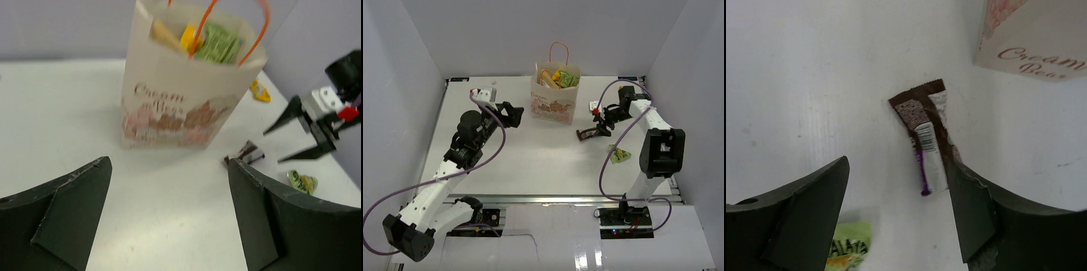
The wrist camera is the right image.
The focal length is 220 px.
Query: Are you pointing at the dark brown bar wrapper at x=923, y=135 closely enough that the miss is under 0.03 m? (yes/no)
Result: no
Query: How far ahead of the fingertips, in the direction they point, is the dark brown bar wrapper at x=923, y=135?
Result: 0.068 m
